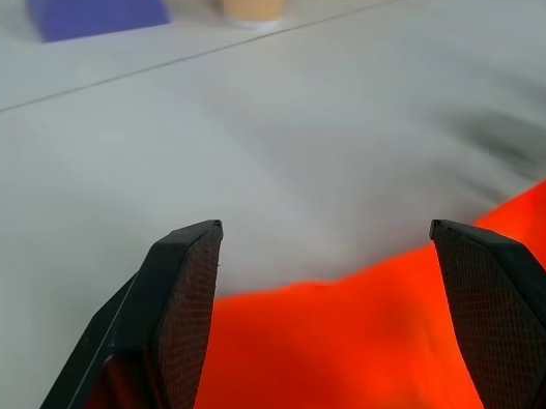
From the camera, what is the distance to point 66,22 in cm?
30.6

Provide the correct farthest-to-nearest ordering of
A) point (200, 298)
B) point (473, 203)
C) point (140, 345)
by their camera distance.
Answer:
point (473, 203)
point (200, 298)
point (140, 345)

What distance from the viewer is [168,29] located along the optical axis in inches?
13.29

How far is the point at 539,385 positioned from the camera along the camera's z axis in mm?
60

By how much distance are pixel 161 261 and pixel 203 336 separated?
2.0 centimetres

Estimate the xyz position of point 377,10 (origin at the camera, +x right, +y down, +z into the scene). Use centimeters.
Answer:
(10.9, -20.2, 41.9)

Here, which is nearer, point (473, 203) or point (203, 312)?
point (203, 312)

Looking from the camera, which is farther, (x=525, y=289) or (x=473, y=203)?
(x=473, y=203)

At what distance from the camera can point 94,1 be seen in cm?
31.2

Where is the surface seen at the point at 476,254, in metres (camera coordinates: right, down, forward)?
(0.041, 0.010, 0.080)

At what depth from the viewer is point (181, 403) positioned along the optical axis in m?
0.071

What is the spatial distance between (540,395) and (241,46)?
319 millimetres

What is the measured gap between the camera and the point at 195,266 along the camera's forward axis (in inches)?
3.15

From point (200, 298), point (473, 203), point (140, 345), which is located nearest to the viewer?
point (140, 345)

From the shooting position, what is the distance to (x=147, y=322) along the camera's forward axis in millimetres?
63

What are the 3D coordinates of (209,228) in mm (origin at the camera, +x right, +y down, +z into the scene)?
(-14, 5, 94)

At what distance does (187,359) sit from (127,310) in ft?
0.050

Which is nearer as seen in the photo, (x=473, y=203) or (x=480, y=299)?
(x=480, y=299)

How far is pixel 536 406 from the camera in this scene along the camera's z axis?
0.061 meters

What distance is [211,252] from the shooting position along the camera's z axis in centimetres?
9.5

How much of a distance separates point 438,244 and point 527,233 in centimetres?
9.0

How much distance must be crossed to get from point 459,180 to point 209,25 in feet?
0.802

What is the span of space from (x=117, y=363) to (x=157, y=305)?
0.033 feet
